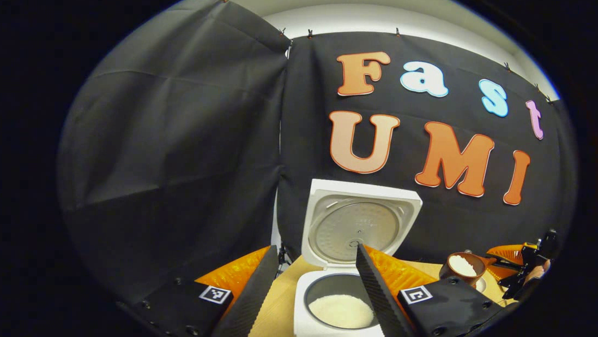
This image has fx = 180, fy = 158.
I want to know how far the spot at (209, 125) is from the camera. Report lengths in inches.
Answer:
22.4 in.
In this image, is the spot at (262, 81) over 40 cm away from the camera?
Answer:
Yep.
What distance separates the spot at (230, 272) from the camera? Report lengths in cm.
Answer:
9.4 cm.
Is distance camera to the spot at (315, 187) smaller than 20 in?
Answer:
Yep.
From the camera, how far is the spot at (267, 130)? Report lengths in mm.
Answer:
886 mm.
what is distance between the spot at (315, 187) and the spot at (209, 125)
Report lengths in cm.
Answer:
50.1 cm.
